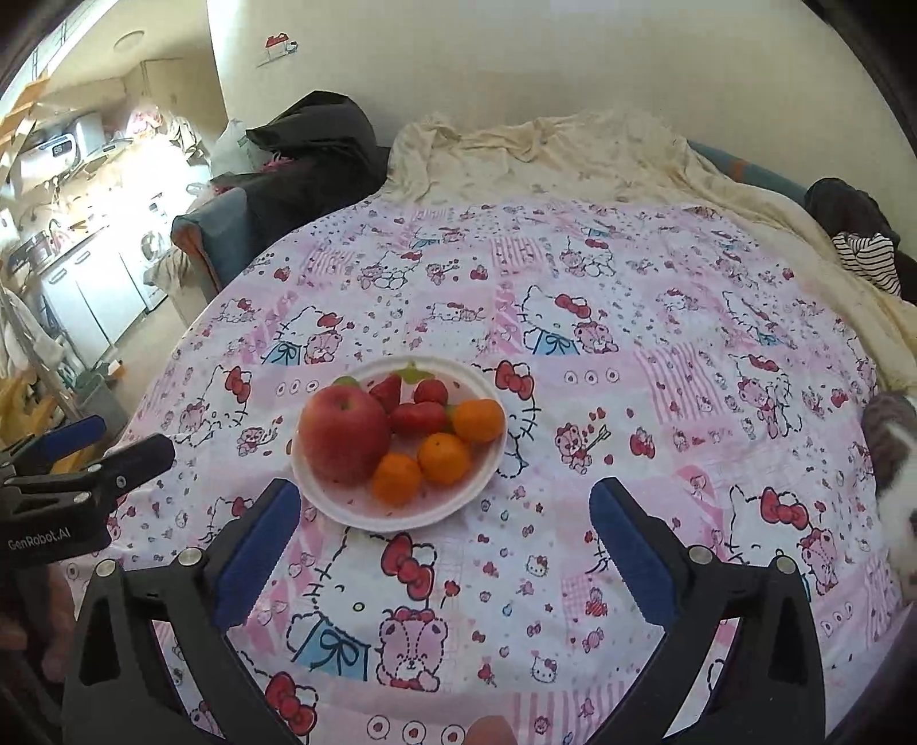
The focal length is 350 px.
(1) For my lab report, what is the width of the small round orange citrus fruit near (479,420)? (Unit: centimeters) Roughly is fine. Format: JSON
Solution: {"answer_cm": 4}
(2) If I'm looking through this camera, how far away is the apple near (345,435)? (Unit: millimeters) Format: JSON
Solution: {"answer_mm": 269}
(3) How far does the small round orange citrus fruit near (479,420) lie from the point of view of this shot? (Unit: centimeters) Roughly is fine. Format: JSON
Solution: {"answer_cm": 28}
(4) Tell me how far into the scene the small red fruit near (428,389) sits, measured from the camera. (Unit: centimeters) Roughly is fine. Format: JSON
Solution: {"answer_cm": 34}
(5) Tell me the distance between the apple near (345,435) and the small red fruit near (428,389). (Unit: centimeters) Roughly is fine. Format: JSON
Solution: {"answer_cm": 10}
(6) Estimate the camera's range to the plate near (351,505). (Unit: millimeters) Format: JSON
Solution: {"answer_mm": 279}
